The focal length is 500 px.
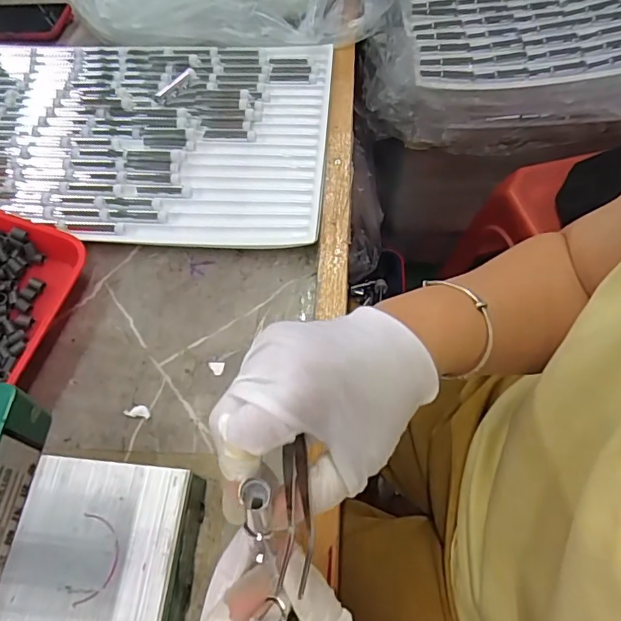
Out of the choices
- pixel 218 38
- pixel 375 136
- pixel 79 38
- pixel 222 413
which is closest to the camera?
pixel 222 413

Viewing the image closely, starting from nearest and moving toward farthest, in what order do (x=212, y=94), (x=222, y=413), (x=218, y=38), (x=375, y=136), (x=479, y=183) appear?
(x=222, y=413), (x=212, y=94), (x=218, y=38), (x=375, y=136), (x=479, y=183)

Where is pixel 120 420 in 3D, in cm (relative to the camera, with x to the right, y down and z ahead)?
(-16.5, 9.3, 44.1)

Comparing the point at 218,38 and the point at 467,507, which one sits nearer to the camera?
the point at 467,507

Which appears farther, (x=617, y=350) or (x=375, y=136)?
(x=375, y=136)

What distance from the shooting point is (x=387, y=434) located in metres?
0.253

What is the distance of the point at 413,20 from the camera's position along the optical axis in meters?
0.795

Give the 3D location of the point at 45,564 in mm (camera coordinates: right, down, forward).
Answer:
(-177, 166, 348)

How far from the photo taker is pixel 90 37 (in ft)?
2.337

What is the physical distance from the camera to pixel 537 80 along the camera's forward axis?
73.3cm

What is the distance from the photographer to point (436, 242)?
3.786ft

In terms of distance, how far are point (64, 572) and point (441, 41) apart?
824 mm

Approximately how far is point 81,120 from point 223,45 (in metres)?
0.219

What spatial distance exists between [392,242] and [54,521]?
91.9cm

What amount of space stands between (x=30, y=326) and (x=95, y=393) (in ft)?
0.321

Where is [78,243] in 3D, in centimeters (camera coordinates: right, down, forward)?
(-23.5, -6.9, 48.9)

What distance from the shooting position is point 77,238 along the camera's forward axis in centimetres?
49.8

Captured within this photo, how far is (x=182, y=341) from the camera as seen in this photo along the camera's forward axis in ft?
1.550

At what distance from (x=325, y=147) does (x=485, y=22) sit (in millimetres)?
448

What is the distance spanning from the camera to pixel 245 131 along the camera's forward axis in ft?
1.844

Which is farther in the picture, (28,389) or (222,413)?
(28,389)

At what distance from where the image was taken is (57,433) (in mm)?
437

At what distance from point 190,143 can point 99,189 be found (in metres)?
0.114
